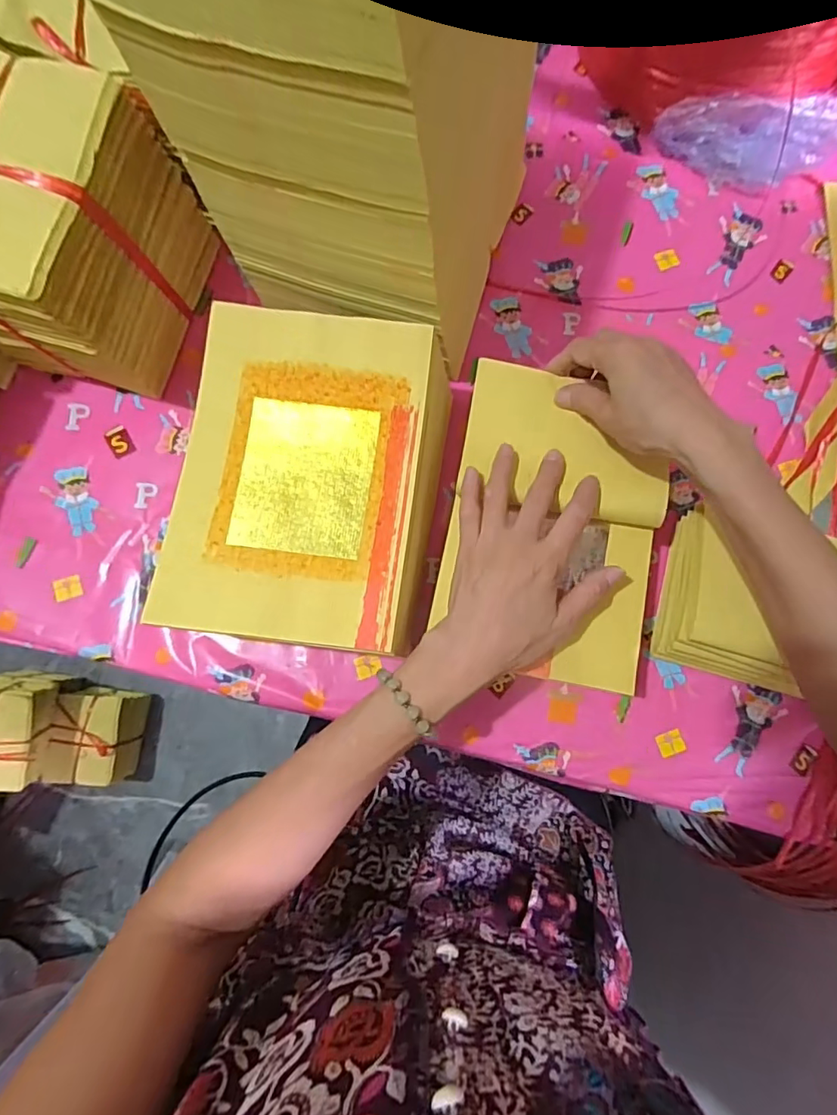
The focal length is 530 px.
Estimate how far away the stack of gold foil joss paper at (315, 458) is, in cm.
40.6
